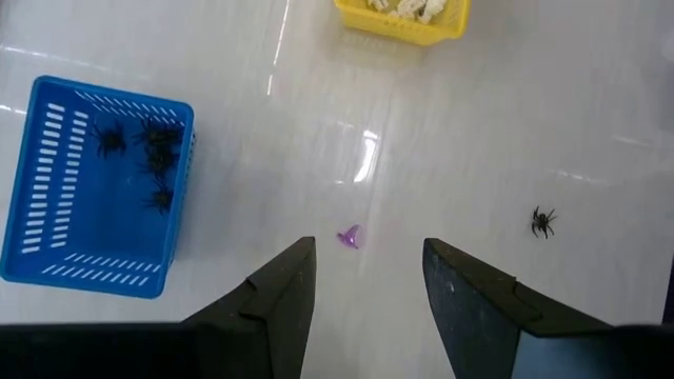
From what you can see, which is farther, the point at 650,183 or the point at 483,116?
the point at 650,183

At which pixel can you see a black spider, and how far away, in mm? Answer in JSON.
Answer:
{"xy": [542, 220], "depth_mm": 361}

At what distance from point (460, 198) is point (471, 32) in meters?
0.171

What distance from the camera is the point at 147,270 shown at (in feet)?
0.957

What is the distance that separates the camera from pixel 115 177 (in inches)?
11.92

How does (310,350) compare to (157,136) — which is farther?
(310,350)

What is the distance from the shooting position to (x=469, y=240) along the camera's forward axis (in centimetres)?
35.2

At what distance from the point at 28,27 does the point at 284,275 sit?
14.78 inches

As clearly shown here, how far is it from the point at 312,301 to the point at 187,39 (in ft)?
1.003

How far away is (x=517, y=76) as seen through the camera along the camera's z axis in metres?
0.355

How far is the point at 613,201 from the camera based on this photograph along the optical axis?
0.373 metres

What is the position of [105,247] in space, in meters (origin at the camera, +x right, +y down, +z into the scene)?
(-0.210, 0.049, 0.304)

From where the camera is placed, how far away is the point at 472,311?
75 millimetres

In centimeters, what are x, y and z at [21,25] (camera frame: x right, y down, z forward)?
(-27.6, -14.5, 29.4)

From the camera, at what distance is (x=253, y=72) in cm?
32.1

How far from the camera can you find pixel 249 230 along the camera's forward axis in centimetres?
32.4

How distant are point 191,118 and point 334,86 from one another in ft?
0.452

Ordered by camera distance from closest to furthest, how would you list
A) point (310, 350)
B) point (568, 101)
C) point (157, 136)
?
point (157, 136), point (310, 350), point (568, 101)
